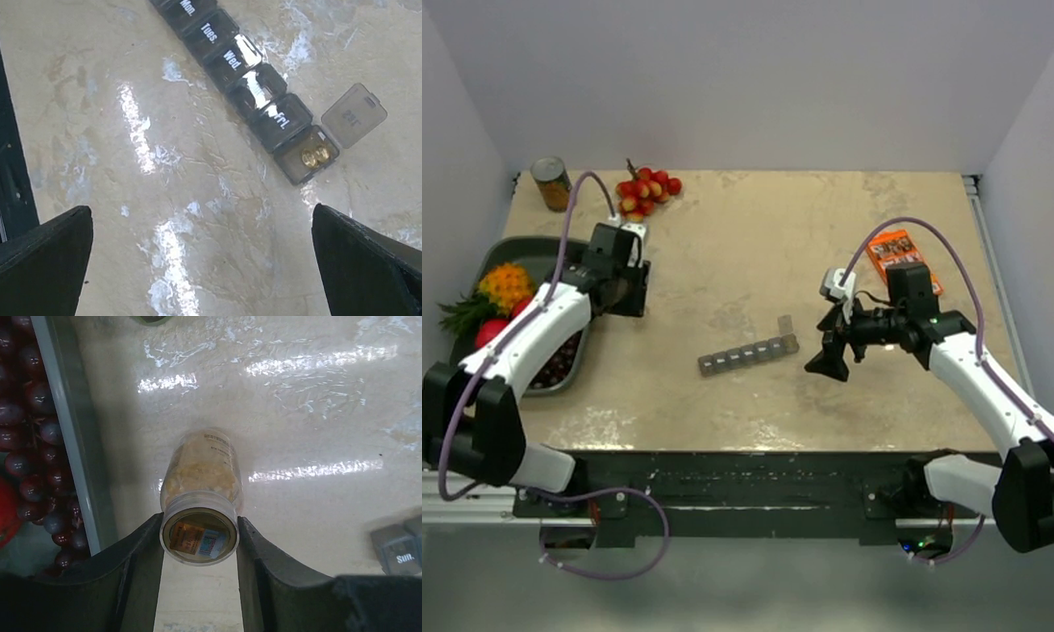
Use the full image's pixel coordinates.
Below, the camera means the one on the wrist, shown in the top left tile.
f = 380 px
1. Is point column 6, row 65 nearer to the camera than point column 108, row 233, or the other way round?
Between point column 108, row 233 and point column 6, row 65, the one closer to the camera is point column 108, row 233.
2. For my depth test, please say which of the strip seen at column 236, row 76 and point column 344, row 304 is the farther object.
Checking the strip seen at column 236, row 76 against point column 344, row 304, the farther from the camera turns out to be the strip seen at column 236, row 76.
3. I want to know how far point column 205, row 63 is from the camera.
Point column 205, row 63 appears at a camera distance of 11.0 inches.
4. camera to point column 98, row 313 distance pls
Relative to the camera, point column 98, row 313 sits at a depth of 10.9 inches.
